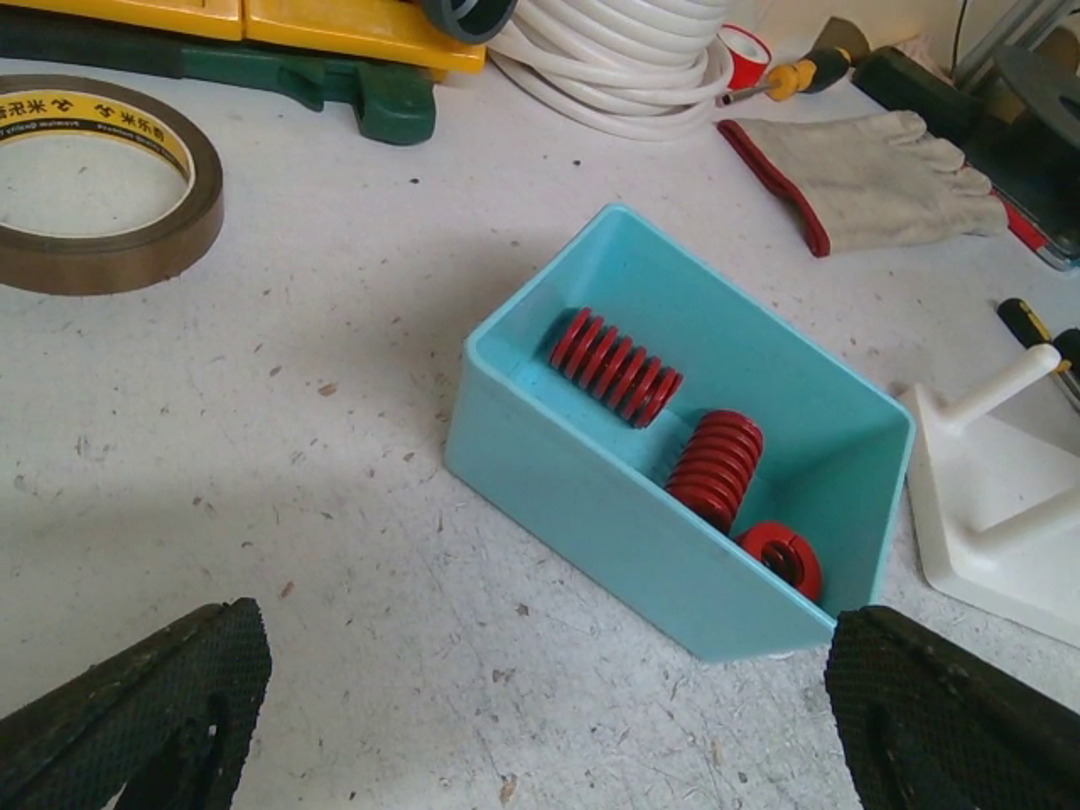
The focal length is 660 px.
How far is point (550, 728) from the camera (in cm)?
21.3
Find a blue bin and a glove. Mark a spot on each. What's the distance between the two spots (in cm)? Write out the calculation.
Blue bin: at (591, 490), depth: about 20.1 cm
Glove: at (878, 169), depth: about 48.7 cm
Gap in the image plane: about 31.0 cm
Depth gap = 48.7 - 20.1 = 28.6 cm
Distance = sqrt(gap in the image plane^2 + depth gap^2) = sqrt(31.0^2 + 28.6^2) = 42.2 cm
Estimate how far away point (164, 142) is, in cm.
27.1
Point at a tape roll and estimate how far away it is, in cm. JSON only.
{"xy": [102, 188], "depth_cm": 26.1}
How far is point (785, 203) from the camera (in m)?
0.448
